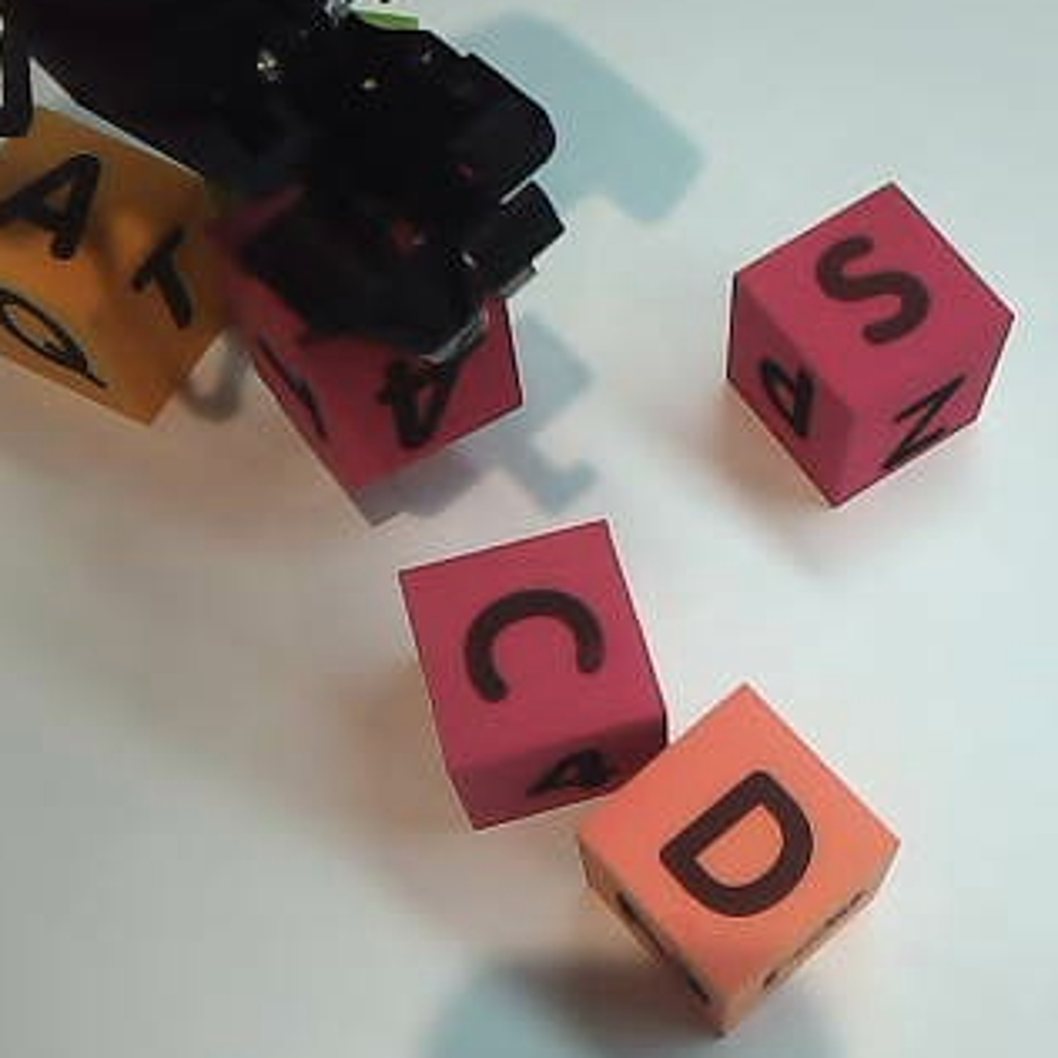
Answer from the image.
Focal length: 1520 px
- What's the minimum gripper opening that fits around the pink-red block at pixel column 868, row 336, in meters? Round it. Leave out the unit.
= 0.07
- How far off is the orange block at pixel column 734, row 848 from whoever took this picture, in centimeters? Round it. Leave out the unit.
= 33
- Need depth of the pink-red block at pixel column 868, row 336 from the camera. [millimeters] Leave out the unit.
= 375
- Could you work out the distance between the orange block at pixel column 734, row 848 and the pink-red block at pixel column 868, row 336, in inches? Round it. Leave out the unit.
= 5
